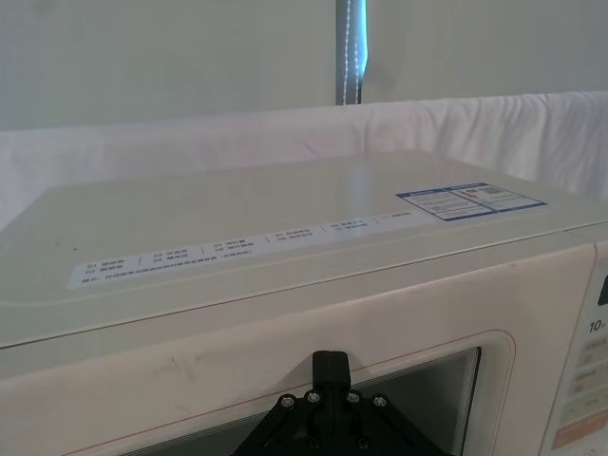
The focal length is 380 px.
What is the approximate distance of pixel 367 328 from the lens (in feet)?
0.575

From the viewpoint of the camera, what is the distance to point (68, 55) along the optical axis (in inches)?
23.97

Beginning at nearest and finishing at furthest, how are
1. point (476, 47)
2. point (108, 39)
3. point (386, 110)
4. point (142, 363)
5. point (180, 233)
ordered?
point (142, 363)
point (180, 233)
point (386, 110)
point (108, 39)
point (476, 47)

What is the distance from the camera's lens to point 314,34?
716mm

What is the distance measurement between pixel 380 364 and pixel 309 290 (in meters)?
0.053

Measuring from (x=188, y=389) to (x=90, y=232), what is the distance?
150 millimetres

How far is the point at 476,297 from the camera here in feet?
0.638

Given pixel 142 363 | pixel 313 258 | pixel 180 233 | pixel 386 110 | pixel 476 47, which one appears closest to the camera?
pixel 142 363

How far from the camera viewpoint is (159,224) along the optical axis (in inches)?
10.20

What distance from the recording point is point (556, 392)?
256 mm

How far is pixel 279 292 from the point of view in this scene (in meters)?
0.175

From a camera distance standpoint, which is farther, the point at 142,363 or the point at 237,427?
the point at 237,427

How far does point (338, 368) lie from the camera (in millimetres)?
159

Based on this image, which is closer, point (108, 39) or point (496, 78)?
point (108, 39)

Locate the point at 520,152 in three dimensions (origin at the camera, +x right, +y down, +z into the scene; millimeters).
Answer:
(377, -135, 659)

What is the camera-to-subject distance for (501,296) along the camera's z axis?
0.661ft

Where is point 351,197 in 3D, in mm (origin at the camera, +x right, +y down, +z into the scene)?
(36, -26, 307)

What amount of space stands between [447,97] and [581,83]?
389 millimetres

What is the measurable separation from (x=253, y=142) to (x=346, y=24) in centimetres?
39.9

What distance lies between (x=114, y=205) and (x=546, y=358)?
33.2cm

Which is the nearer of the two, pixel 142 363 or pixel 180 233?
pixel 142 363

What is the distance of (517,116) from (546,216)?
46.1cm

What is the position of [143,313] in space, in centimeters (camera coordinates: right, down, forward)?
(-7.0, 3.7, 16.1)
